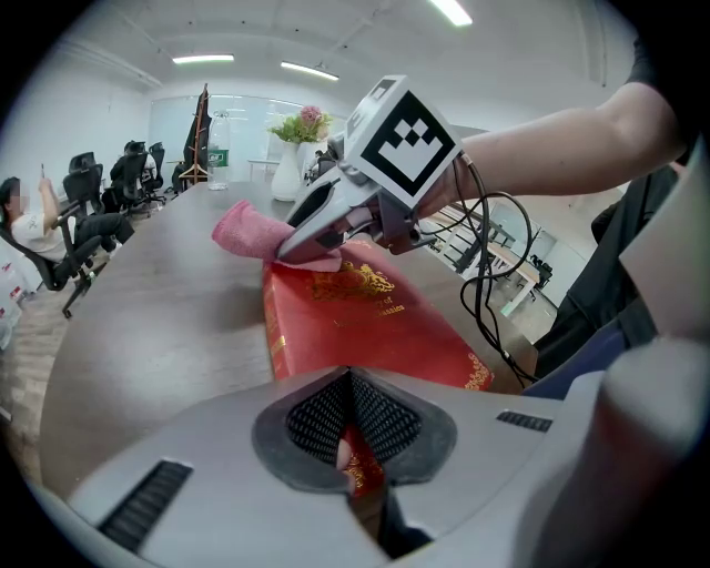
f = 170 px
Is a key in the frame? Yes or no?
no

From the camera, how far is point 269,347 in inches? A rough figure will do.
6 in

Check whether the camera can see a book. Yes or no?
yes

